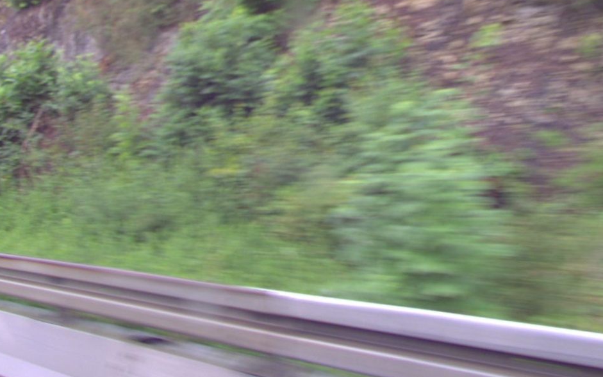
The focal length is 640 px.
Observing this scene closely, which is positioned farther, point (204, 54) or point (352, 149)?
point (204, 54)

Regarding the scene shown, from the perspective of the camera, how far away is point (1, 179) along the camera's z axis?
1171cm

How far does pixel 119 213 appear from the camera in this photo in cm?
771

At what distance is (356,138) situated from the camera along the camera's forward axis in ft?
27.5

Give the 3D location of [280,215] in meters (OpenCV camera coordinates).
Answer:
(-0.24, 0.29, 6.95)

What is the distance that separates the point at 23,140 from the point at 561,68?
33.7ft

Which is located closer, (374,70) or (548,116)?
(548,116)

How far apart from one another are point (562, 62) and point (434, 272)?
3282 millimetres

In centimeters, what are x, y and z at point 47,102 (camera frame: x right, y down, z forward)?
(-579, -191, 1419)

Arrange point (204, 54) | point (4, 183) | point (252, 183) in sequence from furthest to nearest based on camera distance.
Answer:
point (4, 183) → point (204, 54) → point (252, 183)

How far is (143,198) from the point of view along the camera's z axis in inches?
302

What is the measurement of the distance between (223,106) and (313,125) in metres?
1.50

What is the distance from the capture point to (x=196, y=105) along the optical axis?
9.70 metres

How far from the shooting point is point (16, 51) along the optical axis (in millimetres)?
16356

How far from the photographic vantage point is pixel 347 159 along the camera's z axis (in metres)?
7.39

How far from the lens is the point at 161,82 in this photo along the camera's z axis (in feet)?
39.8

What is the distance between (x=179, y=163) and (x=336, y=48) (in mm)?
2884

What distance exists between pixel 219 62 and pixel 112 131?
8.86 ft

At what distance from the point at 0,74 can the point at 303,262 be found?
38.6ft

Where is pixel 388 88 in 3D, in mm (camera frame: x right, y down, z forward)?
(949, -1080, 7208)

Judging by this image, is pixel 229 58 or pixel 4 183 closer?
pixel 229 58

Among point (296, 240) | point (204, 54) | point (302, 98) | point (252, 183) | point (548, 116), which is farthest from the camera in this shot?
point (204, 54)

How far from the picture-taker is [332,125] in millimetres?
9053
